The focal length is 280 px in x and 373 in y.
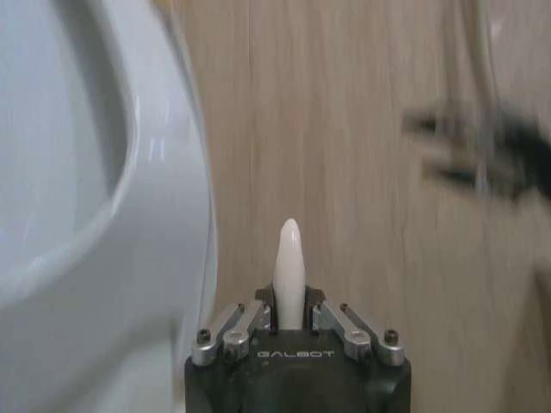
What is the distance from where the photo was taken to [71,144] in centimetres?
23.9

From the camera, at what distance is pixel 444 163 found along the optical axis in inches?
17.91

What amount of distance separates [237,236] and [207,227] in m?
0.344

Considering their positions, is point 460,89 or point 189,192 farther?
point 460,89

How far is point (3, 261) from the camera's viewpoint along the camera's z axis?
19.4cm

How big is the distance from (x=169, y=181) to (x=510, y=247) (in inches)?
18.53

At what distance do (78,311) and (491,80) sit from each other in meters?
0.574

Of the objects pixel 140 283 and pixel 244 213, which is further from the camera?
pixel 244 213

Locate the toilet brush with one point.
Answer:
[289, 271]

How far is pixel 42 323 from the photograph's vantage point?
173 mm

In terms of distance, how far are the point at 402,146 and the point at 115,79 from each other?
43.5cm

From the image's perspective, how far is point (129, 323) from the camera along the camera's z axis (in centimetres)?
22.6

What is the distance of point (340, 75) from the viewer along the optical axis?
0.551 meters

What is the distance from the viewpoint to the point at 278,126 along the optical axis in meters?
0.602

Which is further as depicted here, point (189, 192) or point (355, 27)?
point (355, 27)

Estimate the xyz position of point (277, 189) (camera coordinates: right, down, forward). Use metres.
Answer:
(0.000, -0.030, 0.590)

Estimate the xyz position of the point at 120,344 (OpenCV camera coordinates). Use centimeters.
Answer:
(-12.6, 8.1, 22.1)

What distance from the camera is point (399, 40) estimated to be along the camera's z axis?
0.507 m
